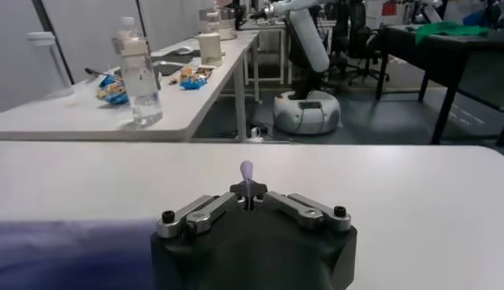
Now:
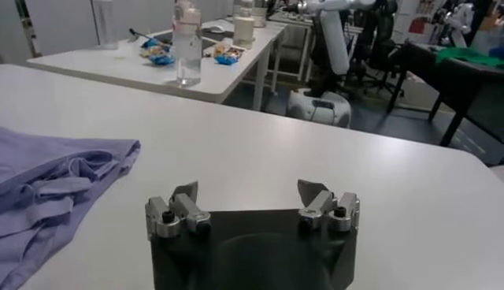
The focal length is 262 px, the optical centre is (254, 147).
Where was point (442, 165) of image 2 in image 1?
[461, 174]
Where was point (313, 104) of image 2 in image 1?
[300, 106]
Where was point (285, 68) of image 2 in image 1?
[265, 74]
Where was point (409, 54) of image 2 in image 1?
[387, 38]
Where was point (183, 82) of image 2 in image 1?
[143, 122]
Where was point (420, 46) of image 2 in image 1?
[397, 27]
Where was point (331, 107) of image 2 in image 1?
[319, 106]
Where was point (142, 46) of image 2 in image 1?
[100, 86]
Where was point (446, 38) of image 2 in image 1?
[420, 15]
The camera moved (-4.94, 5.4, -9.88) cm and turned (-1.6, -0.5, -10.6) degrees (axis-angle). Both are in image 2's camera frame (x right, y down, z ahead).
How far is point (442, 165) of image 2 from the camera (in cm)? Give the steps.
Match in image 1: (461, 174)
Lens distortion: small
Corrected for the turn = (461, 174) rotated by (1.6, 0.5, 10.6) degrees = (456, 205)
Shift in y = 205 - 165 = 40 px
Pixels from centre = 205 - 147 = 58 px
Depth = (focal length * move down - pixels from centre * move ahead) / shift = (262 * 5.4 - 58 * (-9.88)) / 40 = (1414.8 - (-573.04)) / 40 = 1987.84 / 40 = 49.7 cm
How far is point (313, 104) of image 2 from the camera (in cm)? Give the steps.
Match in image 1: (300, 106)
Lens distortion: small
Corrected for the turn = (300, 106) rotated by (1.6, 0.5, 10.6) degrees = (310, 108)
Shift in y = 108 - 104 = 4 px, too small to triangulate
Depth: about 222.4 cm
